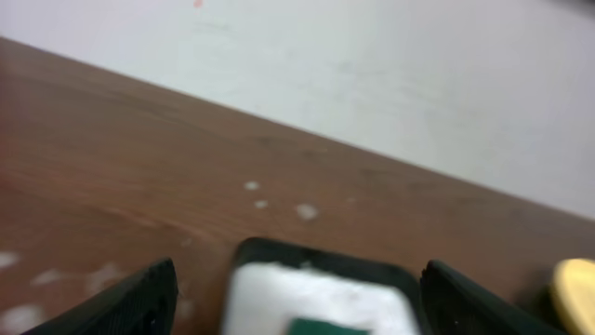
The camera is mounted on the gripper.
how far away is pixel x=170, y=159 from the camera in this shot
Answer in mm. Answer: Approximately 388 millimeters
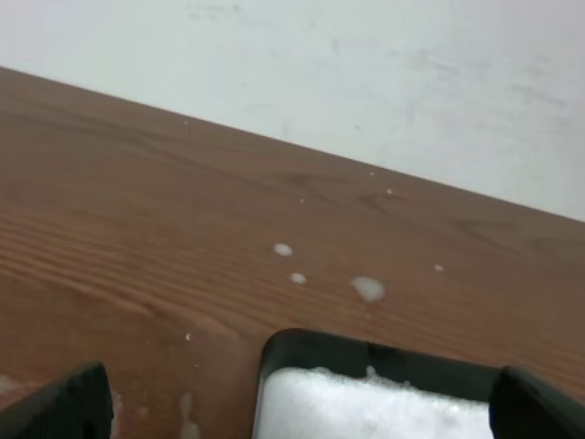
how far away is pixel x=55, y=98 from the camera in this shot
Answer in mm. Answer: Approximately 543 millimeters
